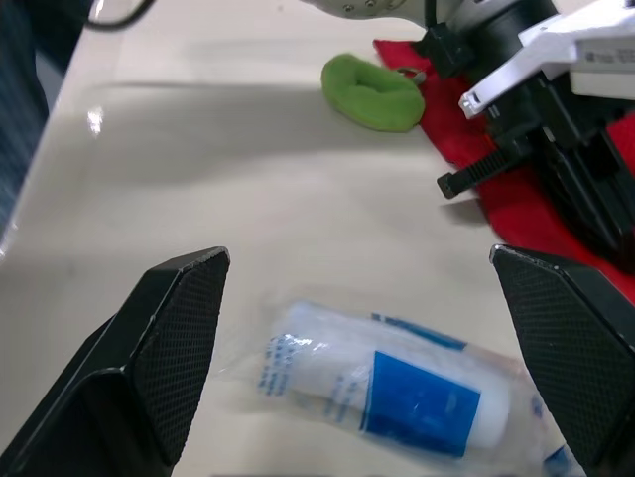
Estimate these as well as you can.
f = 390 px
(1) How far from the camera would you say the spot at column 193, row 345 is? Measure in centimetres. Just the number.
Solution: 7.8
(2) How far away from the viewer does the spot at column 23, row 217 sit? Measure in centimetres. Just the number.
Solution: 18.3
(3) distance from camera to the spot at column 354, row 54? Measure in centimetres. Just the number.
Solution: 31.9
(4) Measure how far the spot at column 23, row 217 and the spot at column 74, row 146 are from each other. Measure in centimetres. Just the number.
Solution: 5.3
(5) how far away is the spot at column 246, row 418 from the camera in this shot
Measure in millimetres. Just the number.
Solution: 141
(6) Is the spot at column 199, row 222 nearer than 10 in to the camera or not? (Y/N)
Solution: Y.
